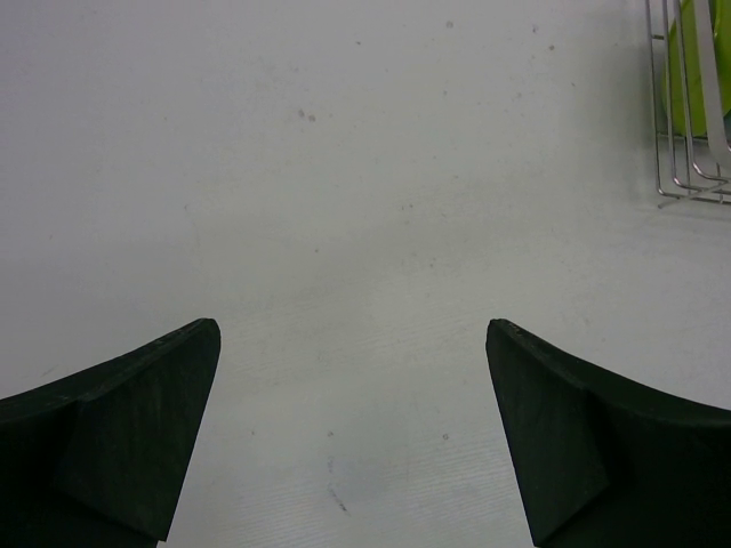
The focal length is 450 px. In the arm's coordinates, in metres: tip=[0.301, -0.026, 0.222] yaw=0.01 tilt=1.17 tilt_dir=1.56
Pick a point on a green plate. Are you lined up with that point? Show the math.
Green plate: pixel (691, 46)
Where the gripper would land if lowered vertically: (349, 378)
Gap right in the image ≈ 0.287 m
Gap up in the image ≈ 0.265 m
Image right, in the arm's axes = (cos(yaw), sin(yaw)) = (cos(0.01), sin(0.01)) = (1.000, 0.010)
Image up, in the arm's axes = (-sin(yaw), cos(yaw)) = (-0.010, 1.000)
Move = gap right × image right + gap up × image up = 0.287 × (1.000, 0.010) + 0.265 × (-0.010, 1.000) = (0.284, 0.268) m
New position = tip + move = (0.301, -0.026) + (0.284, 0.268) = (0.585, 0.242) m
Length of the move = √(0.284² + 0.268²) = 0.390 m
Lined up (within 0.02 m)? 0.390 ≥ 0.02, so no
